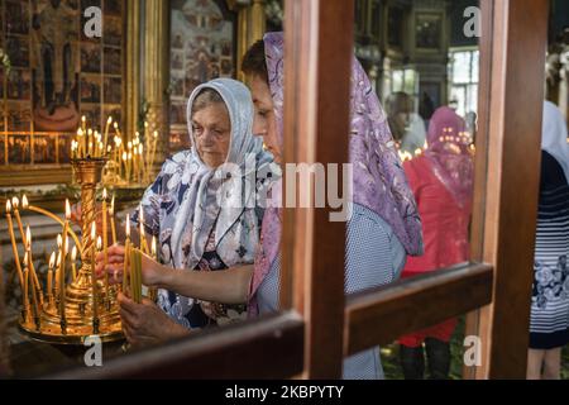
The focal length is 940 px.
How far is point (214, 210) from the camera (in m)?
3.14
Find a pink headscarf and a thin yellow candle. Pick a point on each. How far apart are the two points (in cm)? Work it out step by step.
Pink headscarf: at (363, 155), depth: about 220.1 cm
Thin yellow candle: at (63, 261), depth: about 233.0 cm
Gap in the image plane: about 77.6 cm
Depth gap = 233.0 - 220.1 = 12.9 cm
Total distance = sqrt(gap in the image plane^2 + depth gap^2) = sqrt(77.6^2 + 12.9^2) = 78.7 cm
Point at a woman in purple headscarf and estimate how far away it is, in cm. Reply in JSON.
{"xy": [369, 205], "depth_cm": 221.8}
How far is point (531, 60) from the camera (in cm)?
175.0
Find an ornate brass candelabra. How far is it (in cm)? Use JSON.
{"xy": [82, 289], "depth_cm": 249.4}
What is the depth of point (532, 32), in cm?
174.6
